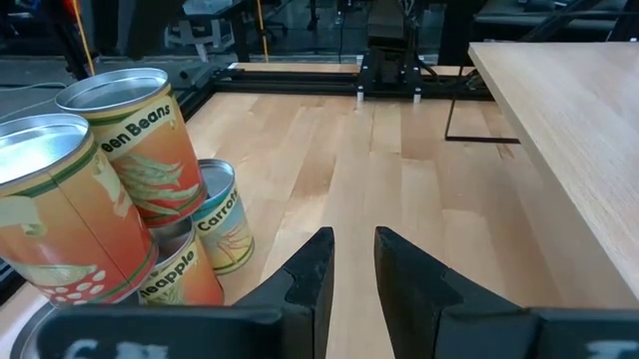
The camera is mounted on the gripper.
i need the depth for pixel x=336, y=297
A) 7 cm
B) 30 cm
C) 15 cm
B
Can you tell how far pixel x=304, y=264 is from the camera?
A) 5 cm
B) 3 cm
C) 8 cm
C
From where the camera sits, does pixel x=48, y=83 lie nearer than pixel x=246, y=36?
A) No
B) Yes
A
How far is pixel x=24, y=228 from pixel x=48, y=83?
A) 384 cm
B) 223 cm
A
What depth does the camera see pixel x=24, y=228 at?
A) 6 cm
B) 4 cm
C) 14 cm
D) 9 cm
C
